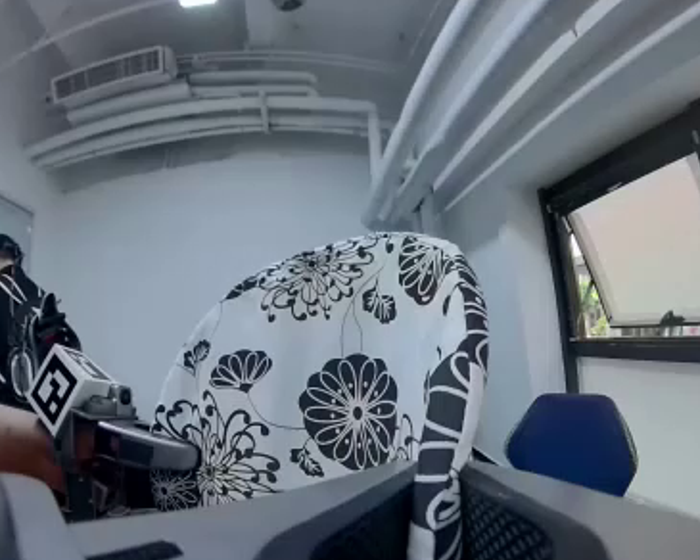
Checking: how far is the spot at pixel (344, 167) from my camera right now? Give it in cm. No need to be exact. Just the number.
224
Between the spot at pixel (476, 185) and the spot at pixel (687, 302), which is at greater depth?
spot at pixel (476, 185)
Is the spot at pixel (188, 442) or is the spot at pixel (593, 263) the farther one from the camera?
spot at pixel (593, 263)
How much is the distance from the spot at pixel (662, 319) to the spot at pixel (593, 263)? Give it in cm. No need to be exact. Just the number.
47
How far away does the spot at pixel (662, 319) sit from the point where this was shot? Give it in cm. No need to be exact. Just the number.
81
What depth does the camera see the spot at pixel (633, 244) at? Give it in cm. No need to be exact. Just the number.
91
